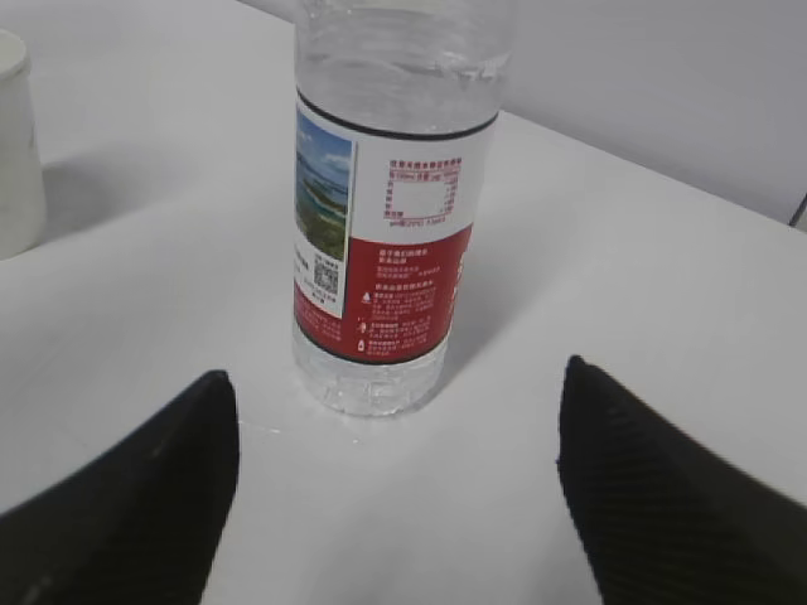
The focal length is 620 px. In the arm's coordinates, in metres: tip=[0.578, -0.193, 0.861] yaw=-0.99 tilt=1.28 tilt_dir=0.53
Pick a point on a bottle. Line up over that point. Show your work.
Bottle: pixel (392, 214)
Going straight down, the gripper lands: below the picture
Gap right in the picture ≈ 0.001 m
Gap up in the picture ≈ 0.077 m
Picture right, in the arm's axes = (cos(yaw), sin(yaw)) = (cos(-0.99), sin(-0.99)) = (0.549, -0.836)
Picture up, in the arm's axes = (-sin(yaw), cos(yaw)) = (0.836, 0.549)
Move = gap right × picture right + gap up × picture up = 0.001 × (0.549, -0.836) + 0.077 × (0.836, 0.549) = (0.065, 0.041) m
Goal = tip + move = (0.578, -0.193) + (0.065, 0.041) = (0.643, -0.152) m
Length of the move = √(0.065² + 0.041²) = 0.077 m
Lined up to begin with (within 0.02 m)? 0.077 ≥ 0.02, so no
